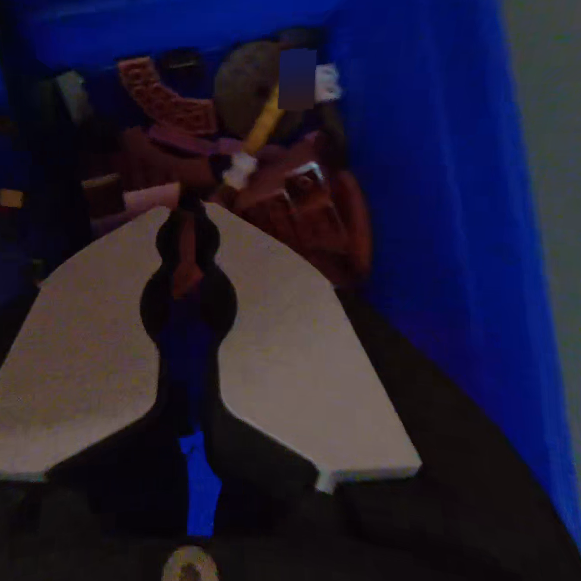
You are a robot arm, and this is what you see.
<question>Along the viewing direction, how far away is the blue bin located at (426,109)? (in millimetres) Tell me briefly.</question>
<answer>Roughly 174 millimeters from the viewpoint.</answer>
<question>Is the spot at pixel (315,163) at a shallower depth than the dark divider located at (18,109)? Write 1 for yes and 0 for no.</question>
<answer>0</answer>
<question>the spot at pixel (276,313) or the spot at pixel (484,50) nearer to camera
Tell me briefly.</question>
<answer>The spot at pixel (276,313) is nearer the lens.</answer>
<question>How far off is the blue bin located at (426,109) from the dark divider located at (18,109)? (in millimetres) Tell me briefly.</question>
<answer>approx 139 millimeters</answer>
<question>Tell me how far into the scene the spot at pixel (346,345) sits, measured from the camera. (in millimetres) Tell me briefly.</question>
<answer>Estimated at 87 millimeters.</answer>
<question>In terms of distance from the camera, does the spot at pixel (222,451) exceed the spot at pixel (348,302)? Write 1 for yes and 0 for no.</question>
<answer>0</answer>
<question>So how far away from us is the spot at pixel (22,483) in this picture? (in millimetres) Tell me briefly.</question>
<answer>Somewhere near 59 millimeters.</answer>
